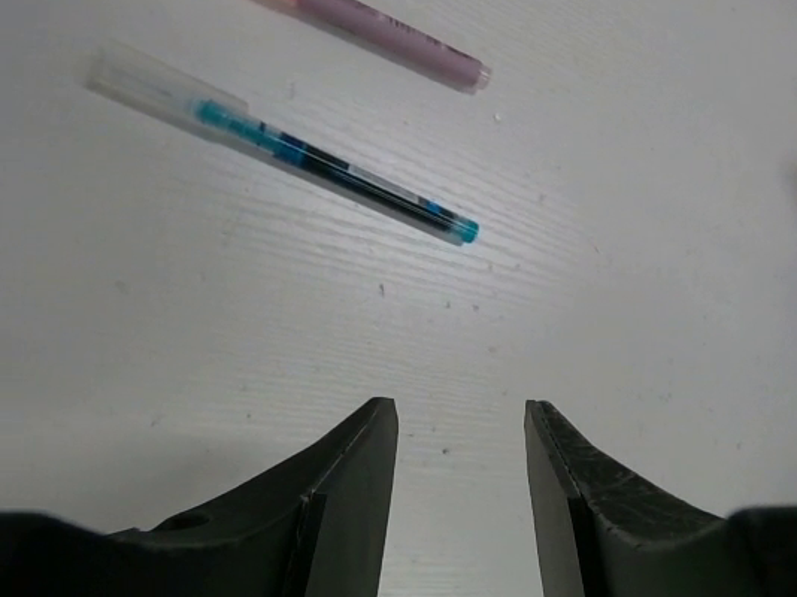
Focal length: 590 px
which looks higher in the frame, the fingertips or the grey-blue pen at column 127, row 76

the grey-blue pen at column 127, row 76

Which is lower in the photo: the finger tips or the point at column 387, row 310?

the finger tips

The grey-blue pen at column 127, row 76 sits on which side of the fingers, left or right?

left

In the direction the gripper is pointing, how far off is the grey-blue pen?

10.4 cm

